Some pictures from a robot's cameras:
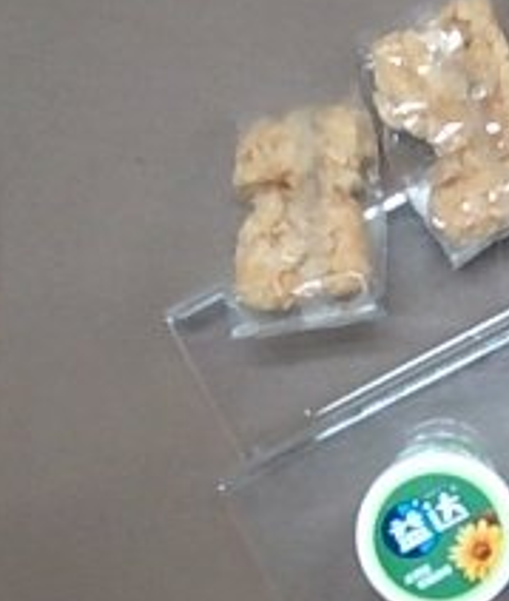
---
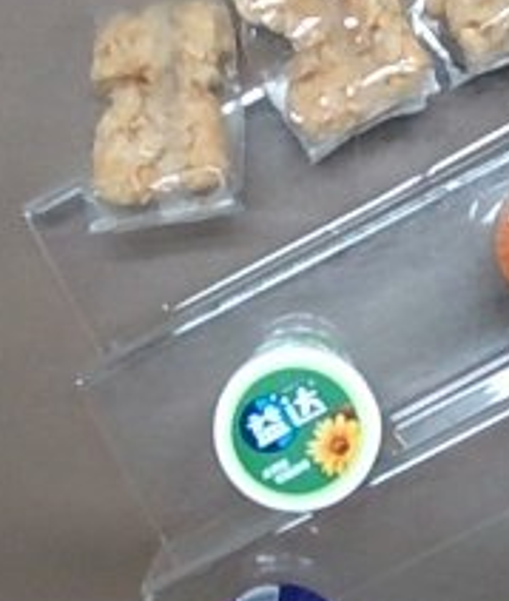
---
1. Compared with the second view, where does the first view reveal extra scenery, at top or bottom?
Top
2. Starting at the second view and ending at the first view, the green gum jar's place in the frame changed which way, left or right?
Right
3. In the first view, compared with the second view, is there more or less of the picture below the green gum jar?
Less
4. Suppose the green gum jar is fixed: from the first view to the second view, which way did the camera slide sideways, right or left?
Right
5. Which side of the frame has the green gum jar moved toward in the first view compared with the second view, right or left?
Right
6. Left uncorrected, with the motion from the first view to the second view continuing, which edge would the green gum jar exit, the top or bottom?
Top
